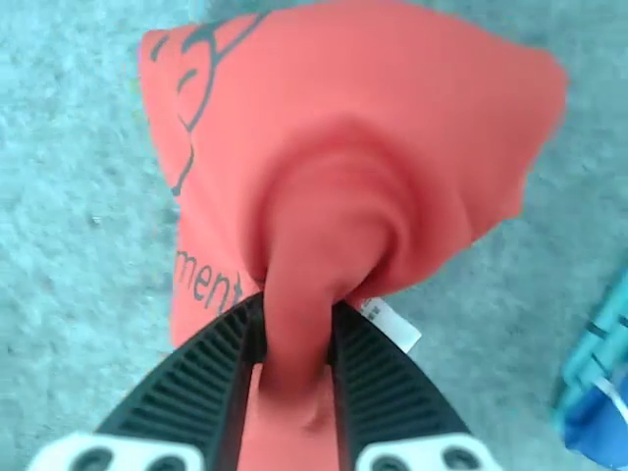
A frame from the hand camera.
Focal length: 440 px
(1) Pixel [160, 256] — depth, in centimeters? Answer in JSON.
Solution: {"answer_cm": 22.1}
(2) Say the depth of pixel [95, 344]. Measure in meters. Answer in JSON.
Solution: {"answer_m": 0.236}
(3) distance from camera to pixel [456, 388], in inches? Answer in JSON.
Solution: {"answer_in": 9.4}
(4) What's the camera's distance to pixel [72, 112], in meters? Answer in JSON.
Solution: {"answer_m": 0.203}
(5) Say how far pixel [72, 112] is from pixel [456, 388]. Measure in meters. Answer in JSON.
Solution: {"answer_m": 0.235}
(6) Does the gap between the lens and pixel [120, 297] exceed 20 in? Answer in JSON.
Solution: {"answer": false}
